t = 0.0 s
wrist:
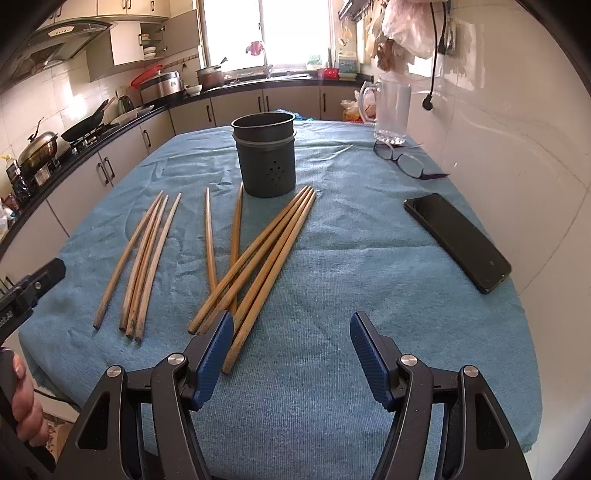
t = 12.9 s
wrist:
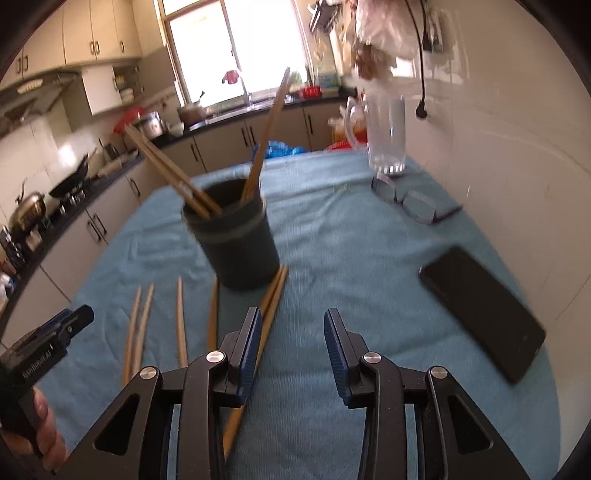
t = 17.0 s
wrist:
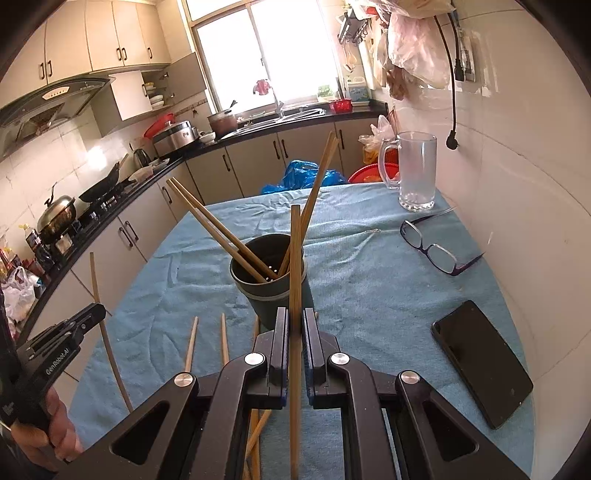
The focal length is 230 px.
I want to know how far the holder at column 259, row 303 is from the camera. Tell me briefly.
It's roughly 0.24 m from the lens.

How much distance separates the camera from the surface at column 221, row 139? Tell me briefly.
The surface at column 221, row 139 sits about 1.43 m away.

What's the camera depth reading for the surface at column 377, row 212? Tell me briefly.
Looks like 0.43 m.

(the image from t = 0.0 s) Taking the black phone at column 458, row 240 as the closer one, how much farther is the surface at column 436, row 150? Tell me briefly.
Depth difference is 0.33 m.

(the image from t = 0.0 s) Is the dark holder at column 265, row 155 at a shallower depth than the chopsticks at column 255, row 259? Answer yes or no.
no

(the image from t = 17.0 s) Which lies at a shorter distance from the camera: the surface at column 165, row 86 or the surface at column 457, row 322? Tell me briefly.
I'd say the surface at column 457, row 322.

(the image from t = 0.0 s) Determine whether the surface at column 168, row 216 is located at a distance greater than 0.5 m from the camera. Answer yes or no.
no

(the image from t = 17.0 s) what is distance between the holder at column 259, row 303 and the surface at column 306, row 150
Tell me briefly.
It's about 1.31 m.

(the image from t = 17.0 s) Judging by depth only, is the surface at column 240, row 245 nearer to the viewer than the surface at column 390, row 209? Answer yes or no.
yes

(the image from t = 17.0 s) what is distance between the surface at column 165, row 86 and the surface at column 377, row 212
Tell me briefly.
They're about 2.26 m apart.

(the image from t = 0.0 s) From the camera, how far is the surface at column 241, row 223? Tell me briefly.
I'd estimate 0.26 m.

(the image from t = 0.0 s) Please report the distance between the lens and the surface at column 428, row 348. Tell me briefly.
0.15 m from the camera.

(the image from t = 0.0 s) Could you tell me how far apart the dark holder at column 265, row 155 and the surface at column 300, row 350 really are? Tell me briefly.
My estimate is 0.21 m.

